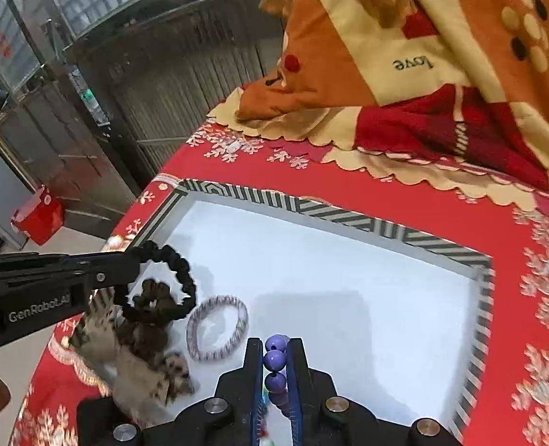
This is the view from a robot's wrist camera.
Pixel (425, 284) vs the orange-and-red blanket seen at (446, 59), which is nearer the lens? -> pixel (425, 284)
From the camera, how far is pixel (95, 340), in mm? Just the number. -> 217
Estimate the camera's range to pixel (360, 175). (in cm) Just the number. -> 33.0
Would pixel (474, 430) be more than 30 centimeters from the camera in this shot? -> No
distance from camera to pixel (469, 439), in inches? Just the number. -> 5.4
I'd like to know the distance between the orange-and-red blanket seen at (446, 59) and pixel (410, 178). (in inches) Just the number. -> 8.2
